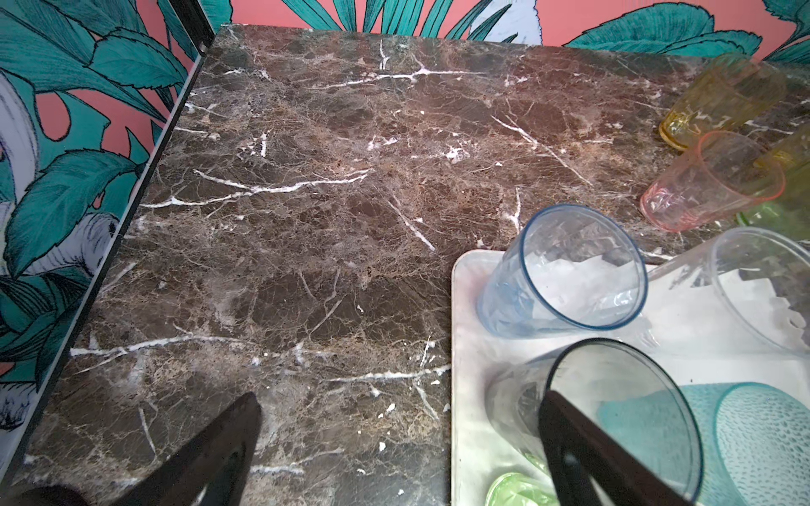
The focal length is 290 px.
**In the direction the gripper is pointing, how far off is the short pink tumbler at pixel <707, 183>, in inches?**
Still 8.8 inches.

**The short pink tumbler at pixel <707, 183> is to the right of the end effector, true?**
yep

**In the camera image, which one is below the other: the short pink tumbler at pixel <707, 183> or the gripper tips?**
The gripper tips appear below the short pink tumbler at pixel <707, 183> in the camera image.

